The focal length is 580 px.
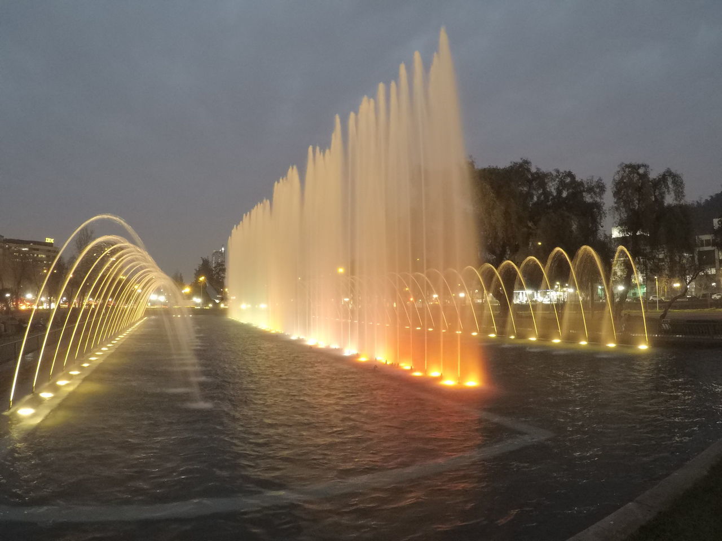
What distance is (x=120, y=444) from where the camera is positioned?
874 centimetres

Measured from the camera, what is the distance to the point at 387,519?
18.9 feet

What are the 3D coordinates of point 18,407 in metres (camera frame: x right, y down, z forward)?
(-6.84, 2.73, 11.59)

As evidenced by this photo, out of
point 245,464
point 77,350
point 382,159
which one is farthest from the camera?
point 382,159

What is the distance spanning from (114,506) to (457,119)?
691 inches

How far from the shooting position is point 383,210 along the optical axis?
2534cm

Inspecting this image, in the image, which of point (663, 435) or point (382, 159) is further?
point (382, 159)

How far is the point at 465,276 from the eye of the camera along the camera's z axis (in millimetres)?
46625

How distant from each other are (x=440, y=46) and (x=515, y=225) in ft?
68.6

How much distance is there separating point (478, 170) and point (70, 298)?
29081 millimetres

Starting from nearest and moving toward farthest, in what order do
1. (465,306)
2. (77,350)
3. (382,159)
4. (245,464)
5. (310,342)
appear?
(245,464) < (77,350) < (382,159) < (310,342) < (465,306)

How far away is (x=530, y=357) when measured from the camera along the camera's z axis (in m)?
20.8

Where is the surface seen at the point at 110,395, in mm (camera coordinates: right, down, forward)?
(-5715, 2848, 13234)

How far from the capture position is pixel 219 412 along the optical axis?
11.2m

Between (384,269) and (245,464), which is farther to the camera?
(384,269)

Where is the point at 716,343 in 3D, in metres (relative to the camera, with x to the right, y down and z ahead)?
(13.48, 2.77, 22.05)

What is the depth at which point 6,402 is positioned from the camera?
12047 millimetres

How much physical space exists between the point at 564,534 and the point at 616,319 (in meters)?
30.5

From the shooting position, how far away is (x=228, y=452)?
326 inches

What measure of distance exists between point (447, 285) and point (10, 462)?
99.6 ft

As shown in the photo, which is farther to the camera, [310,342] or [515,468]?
[310,342]

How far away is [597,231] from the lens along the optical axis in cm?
3944

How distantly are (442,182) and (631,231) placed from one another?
62.6 feet
